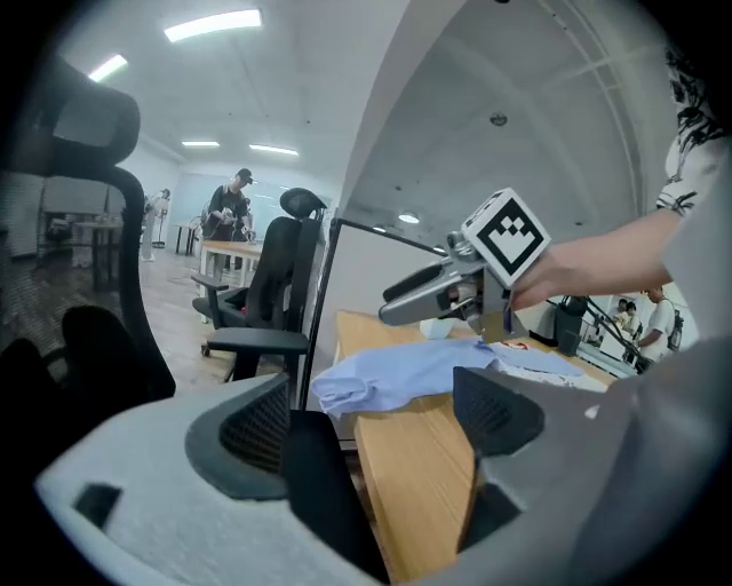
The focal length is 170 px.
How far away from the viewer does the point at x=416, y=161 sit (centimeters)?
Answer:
approximately 331.0 centimeters
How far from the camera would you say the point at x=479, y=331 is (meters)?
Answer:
approximately 0.186 meters
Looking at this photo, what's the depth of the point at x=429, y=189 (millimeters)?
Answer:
approximately 4331 millimeters
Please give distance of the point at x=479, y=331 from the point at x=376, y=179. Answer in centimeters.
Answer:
approximately 529.6 centimeters
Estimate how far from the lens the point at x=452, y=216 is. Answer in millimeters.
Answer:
approximately 5503 millimeters
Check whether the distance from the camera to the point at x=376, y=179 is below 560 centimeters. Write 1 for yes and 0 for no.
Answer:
1
